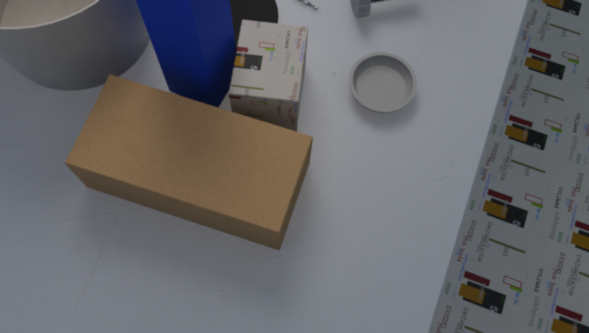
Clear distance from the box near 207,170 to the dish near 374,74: 7.0 centimeters
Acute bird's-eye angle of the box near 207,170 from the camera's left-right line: 18°
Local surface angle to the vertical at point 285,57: 90°
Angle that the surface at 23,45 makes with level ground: 83°
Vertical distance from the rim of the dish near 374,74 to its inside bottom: 1.1 centimeters
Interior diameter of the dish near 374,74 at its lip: 5.5 centimeters
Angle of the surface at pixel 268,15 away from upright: 90°
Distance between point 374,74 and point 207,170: 19.3 centimeters
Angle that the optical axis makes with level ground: 69°
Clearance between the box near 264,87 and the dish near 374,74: 4.1 centimeters
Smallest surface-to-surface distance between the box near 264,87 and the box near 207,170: 1.2 centimeters
